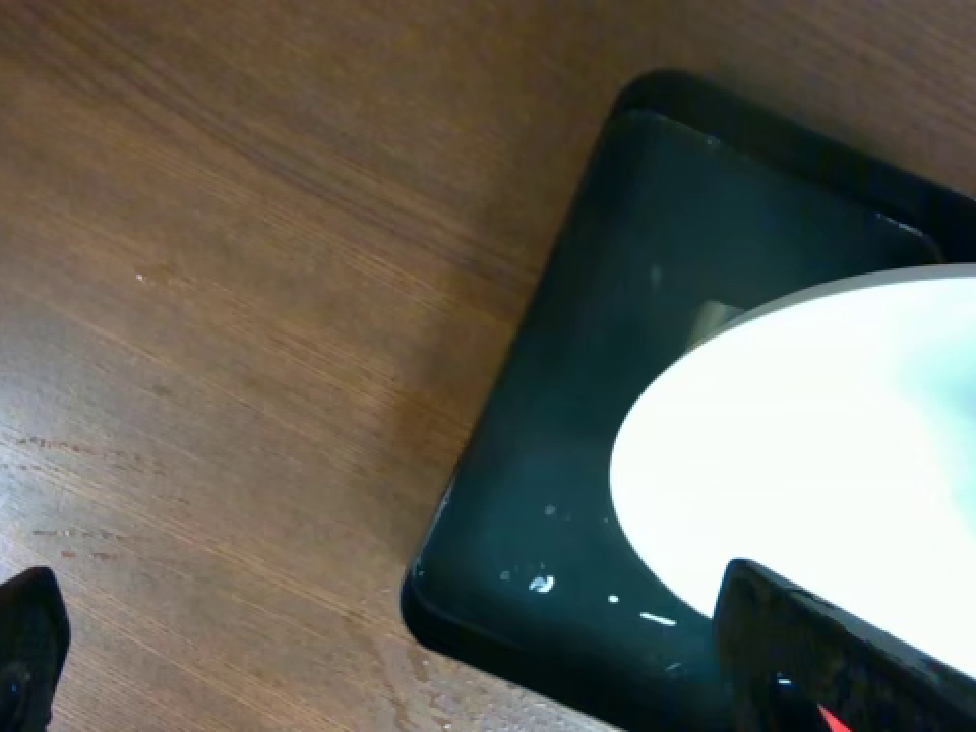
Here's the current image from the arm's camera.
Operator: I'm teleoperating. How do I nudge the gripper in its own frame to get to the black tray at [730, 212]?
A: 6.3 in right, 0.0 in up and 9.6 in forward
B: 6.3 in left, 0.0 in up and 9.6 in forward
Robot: A
